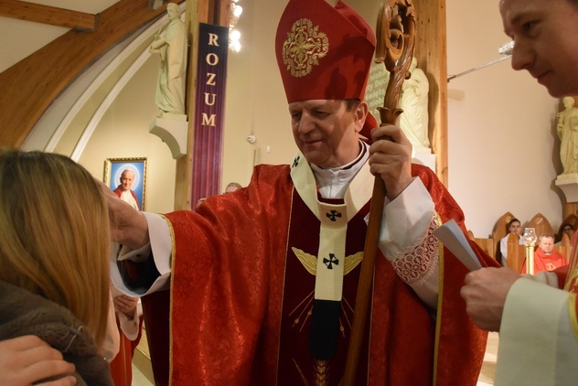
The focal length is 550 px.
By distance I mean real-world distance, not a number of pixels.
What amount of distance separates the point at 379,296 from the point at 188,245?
1.96 feet

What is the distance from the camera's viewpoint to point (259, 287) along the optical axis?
1.78 meters

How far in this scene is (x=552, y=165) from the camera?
10797 millimetres

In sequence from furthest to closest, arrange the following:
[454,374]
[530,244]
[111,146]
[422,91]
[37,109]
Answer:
[111,146], [37,109], [422,91], [530,244], [454,374]

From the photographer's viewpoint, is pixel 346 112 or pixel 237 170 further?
pixel 237 170

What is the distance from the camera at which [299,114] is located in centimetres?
193

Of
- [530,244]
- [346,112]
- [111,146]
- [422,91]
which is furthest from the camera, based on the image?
[111,146]

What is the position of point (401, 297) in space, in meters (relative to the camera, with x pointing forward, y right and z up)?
(1.64, 0.33, -0.31)

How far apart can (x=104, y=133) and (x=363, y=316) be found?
1072 cm

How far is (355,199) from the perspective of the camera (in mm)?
1817

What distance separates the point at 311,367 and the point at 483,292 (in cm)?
78

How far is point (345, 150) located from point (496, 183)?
8.76 m

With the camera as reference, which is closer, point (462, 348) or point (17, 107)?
point (462, 348)

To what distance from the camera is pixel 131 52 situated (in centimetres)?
1059

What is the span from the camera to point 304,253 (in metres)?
1.83

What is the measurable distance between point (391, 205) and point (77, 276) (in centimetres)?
91

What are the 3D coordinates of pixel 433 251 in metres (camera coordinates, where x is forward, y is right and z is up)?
(1.59, 0.41, -0.17)

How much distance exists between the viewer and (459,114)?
9655 mm

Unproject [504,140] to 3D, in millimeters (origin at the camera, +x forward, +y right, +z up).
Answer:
(10083, 3892, 949)

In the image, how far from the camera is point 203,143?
648cm

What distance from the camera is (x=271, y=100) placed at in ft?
32.0

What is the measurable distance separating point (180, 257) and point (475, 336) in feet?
2.89

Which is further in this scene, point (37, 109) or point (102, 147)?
point (102, 147)
